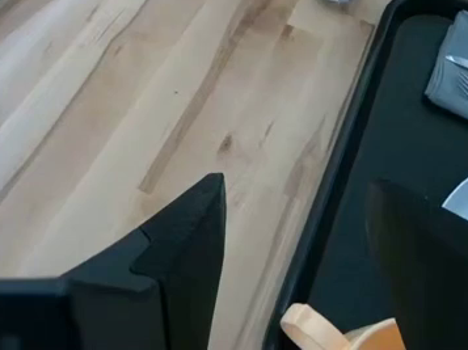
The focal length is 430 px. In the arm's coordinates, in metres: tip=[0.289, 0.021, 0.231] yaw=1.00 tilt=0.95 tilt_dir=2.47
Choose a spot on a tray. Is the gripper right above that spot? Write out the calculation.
Tray: pixel (361, 140)
Going straight down, the gripper lands at: (232, 327)
Error right in the image: about 0.113 m
Error up in the image: about 0.154 m
Image right, in the arm's axes = (cos(yaw), sin(yaw)) = (cos(1.00), sin(1.00)) = (0.540, 0.841)
Image up, in the arm's axes = (-sin(yaw), cos(yaw)) = (-0.841, 0.540)
Move = error right * image right + error up * image up = 0.113 * (0.540, 0.841) + 0.154 * (-0.841, 0.540) = (-0.068, 0.178) m
New position = tip + move = (0.289, 0.021) + (-0.068, 0.178) = (0.221, 0.199) m
Distance to move = sqrt((-0.068)^2 + 0.178^2) = 0.191 m
Lined up (within 0.02 m)? 0.191 >= 0.02, so no
